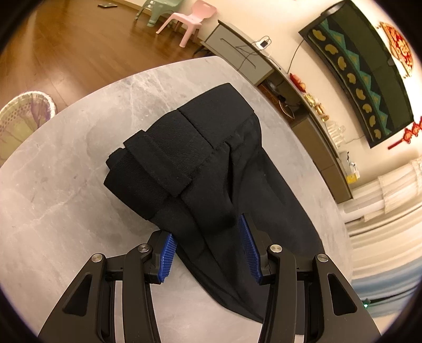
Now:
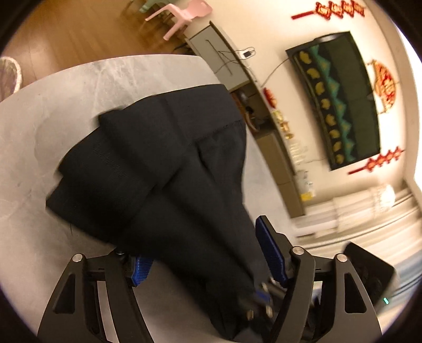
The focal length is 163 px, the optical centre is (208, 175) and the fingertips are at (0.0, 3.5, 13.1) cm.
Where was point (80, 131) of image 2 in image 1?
[125, 133]
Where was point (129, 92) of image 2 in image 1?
[160, 97]
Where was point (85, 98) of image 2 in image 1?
[123, 107]
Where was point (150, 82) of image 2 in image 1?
[176, 86]
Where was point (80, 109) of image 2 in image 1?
[121, 116]
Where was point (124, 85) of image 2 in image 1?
[153, 92]
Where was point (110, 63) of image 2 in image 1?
[137, 78]
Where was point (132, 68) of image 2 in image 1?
[157, 78]
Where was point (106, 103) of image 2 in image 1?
[142, 109]
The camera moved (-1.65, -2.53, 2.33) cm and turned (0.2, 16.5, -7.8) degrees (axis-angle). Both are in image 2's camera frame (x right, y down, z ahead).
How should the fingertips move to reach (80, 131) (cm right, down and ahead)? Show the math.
Match in image 1: (125, 133)
Lens distortion: too large to triangulate
Estimated depth ~ 11.7 cm
Right of the camera ~ -12.3 cm
Down from the camera ~ -4.2 cm
From the fingertips = (right, down, depth) - fingertips = (-12.3, -4.2, 11.7) - (0.0, 3.5, 13.1) = (-12.3, -7.7, -1.4) cm
Between the fingers? no
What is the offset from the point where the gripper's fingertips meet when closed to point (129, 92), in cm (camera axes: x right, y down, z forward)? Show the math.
Match in image 1: (160, 97)
Lens distortion: too large to triangulate
Estimated depth ~ 17.6 cm
Right of the camera ~ -10.4 cm
Down from the camera ~ -10.8 cm
From the fingertips = (right, down, depth) - fingertips = (-10.4, -10.8, 17.6) - (0.0, 3.5, 13.1) = (-10.4, -14.3, 4.5) cm
Between the fingers? no
